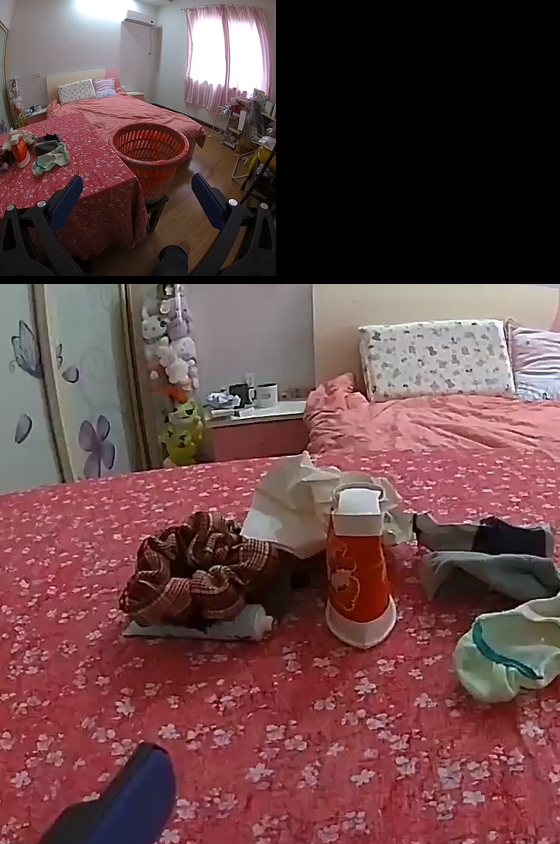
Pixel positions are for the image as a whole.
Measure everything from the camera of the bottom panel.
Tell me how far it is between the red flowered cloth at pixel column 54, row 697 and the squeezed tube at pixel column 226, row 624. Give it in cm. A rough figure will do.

approx. 12 cm

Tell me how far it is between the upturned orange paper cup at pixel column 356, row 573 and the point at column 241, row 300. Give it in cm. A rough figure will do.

approx. 227 cm

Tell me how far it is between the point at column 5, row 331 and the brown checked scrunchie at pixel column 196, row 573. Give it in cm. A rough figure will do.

approx. 145 cm

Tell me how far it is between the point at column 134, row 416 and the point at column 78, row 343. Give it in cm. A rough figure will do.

approx. 64 cm

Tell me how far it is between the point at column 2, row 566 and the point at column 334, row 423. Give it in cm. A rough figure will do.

approx. 149 cm

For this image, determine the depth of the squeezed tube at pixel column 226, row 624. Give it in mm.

approx. 343 mm

